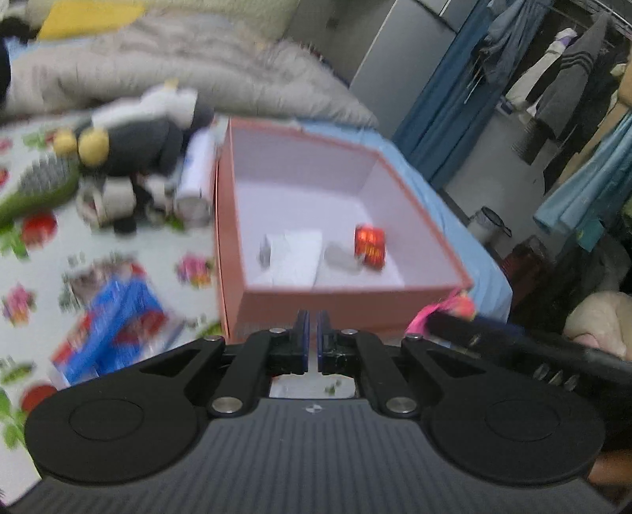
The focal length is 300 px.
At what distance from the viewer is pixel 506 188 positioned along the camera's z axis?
188.2 centimetres

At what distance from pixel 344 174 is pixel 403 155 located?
82.76 inches

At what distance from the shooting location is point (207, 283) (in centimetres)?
35.4

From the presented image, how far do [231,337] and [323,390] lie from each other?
127mm

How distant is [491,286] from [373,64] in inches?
69.00

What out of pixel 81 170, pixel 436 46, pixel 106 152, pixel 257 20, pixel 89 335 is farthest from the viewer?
pixel 436 46

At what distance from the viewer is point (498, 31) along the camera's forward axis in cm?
90.3

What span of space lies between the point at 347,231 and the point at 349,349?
44.7cm

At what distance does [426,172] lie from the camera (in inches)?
89.74

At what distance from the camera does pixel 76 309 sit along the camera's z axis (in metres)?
0.250

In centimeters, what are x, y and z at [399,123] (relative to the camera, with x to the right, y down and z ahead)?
(73.3, -109.8, 234.6)

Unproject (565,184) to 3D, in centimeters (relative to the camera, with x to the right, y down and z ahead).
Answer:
(100.8, -25.9, 85.1)

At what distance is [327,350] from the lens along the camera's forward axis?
9.8cm

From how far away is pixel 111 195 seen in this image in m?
0.320

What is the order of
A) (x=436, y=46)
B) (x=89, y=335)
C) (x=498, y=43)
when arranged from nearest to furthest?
(x=89, y=335) < (x=498, y=43) < (x=436, y=46)

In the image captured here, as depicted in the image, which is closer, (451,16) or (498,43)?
(498,43)

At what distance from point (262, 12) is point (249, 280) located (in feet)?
6.357

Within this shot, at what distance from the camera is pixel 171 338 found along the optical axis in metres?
0.279

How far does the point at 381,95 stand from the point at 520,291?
1677mm

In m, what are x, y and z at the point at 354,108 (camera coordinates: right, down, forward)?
(0.142, -0.498, 0.964)

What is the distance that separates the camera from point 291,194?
550mm

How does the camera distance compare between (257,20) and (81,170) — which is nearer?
(81,170)
